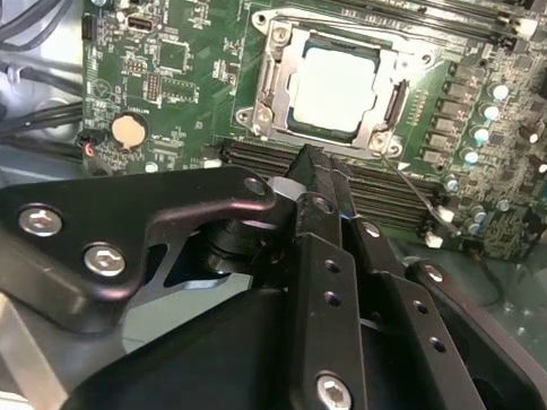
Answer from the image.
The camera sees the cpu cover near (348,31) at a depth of 9.4 inches.
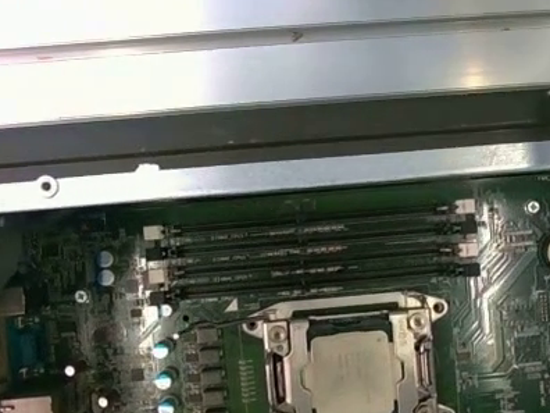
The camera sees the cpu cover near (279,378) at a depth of 10.5 inches.
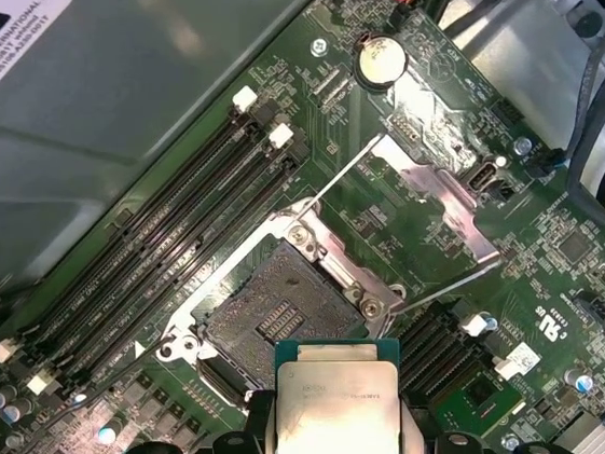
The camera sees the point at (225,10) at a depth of 5.6 inches.
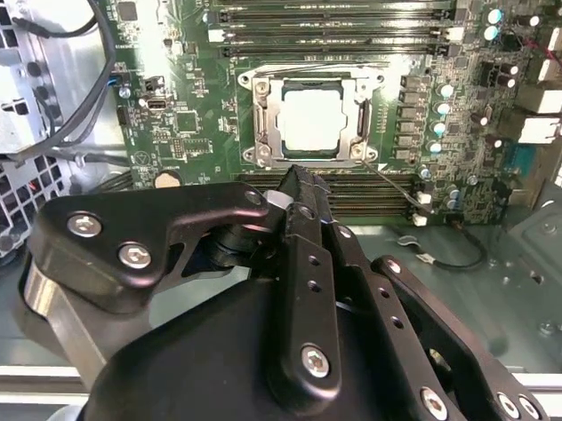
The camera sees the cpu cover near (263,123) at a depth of 10.0 inches.
